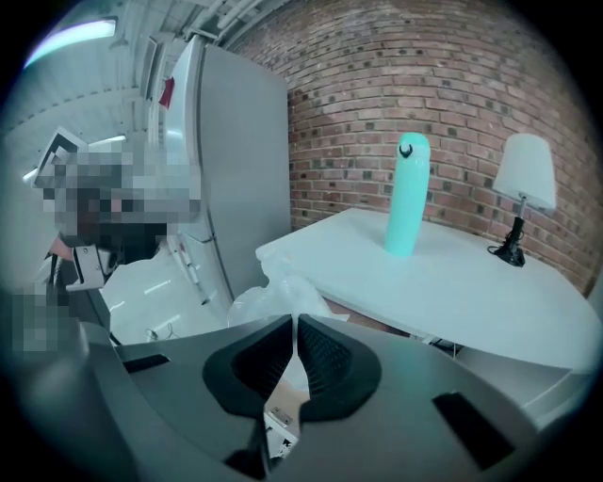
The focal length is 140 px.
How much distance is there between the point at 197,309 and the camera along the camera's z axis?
0.967 meters

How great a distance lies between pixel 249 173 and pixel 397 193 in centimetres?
56.0

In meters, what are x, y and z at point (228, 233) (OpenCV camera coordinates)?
(-0.291, -0.049, 0.555)

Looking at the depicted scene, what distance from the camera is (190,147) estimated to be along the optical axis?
0.341 m

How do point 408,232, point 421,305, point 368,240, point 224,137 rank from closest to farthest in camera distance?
point 421,305
point 408,232
point 368,240
point 224,137

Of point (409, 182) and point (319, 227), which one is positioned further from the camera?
point (319, 227)

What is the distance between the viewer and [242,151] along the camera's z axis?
0.501m

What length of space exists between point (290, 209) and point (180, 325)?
1209 mm

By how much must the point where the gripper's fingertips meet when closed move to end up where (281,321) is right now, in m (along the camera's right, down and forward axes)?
(-0.006, 0.002, -0.011)

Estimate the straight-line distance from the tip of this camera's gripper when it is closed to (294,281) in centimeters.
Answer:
2.7

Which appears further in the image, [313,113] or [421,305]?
[313,113]

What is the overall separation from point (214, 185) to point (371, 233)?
54.8 centimetres

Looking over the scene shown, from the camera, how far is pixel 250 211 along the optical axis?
2.028ft

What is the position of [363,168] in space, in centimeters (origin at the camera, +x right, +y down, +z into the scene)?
(30.2, -36.6, 59.1)

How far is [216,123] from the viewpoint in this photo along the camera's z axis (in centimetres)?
37.7

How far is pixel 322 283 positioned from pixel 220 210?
490 mm

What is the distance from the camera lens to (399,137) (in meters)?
0.447

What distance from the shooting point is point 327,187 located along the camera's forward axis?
0.734 meters

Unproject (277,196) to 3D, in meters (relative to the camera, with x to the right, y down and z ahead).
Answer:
(-0.115, -0.265, 0.735)

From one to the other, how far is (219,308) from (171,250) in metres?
1.632

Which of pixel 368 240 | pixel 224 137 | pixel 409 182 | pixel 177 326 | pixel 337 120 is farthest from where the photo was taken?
pixel 177 326

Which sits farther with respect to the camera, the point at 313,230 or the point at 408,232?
the point at 313,230

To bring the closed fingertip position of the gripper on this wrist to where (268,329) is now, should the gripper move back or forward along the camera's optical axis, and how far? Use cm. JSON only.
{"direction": "back", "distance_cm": 2.4}

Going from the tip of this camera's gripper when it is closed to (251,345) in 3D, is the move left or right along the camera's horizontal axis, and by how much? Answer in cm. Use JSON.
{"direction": "left", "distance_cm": 1.8}

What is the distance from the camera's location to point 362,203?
659 millimetres

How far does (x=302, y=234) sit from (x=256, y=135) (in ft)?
1.730

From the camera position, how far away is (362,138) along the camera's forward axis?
1.761ft
